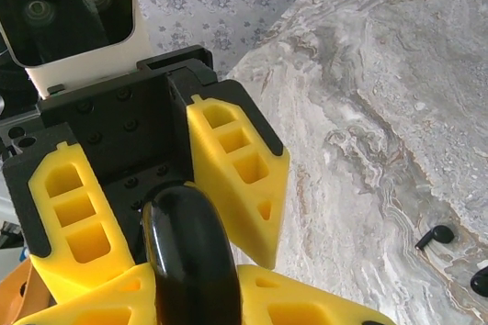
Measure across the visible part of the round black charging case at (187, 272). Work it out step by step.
Real size ≈ 1.8 cm
Endpoints: (156, 279), (234, 264)
Size in pixels = √((234 - 156)² + (279 - 264)²) = 79 px
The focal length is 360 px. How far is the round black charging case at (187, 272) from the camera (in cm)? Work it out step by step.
Depth = focal length · real size / size in pixels = 360 · 1.8 / 79 = 8.2 cm
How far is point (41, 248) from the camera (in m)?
0.097
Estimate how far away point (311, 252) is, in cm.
40.4
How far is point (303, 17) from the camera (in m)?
0.620
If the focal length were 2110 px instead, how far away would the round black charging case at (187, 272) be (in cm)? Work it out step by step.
Depth = focal length · real size / size in pixels = 2110 · 1.8 / 79 = 48.1 cm
